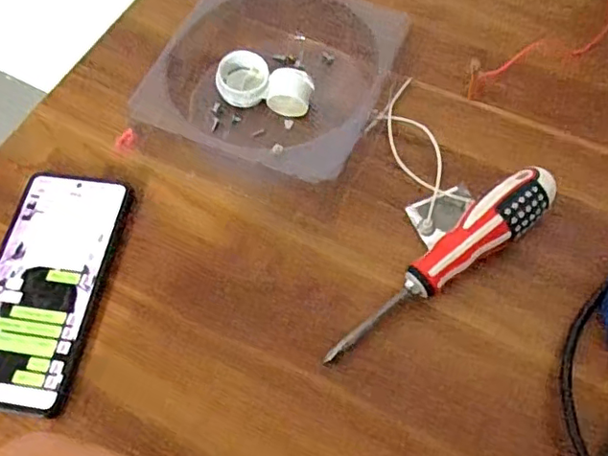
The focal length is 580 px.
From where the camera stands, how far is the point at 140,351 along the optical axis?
370mm

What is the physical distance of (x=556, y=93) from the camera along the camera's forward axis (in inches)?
17.46

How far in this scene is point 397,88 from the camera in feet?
1.46

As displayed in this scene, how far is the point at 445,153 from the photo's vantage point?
424 millimetres

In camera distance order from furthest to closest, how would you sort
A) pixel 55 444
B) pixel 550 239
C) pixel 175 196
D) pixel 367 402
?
pixel 175 196 > pixel 550 239 > pixel 367 402 > pixel 55 444

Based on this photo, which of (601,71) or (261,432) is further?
(601,71)

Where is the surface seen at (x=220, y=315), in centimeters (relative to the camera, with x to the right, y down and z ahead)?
(-5.6, 5.8, 38.2)

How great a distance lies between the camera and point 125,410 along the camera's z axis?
35.2cm

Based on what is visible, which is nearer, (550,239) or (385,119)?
(550,239)

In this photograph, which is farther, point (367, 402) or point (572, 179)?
point (572, 179)

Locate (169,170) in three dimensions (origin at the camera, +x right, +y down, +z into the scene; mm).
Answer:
(-101, -43, 432)

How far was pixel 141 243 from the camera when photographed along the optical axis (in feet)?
1.33

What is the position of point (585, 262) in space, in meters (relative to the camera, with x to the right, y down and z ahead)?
(0.183, 0.023, 0.376)

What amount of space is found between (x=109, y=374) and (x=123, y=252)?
8.5 cm

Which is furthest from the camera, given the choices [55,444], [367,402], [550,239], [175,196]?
[175,196]

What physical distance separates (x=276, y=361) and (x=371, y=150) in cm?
16.6

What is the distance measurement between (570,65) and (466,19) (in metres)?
0.10

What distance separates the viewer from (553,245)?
1.254 feet

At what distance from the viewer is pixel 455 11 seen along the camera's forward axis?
0.49 metres

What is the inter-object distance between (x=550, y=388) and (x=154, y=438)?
0.782 feet

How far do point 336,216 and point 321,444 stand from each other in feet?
0.50

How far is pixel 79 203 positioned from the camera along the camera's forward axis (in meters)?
0.41

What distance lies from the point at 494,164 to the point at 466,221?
75mm
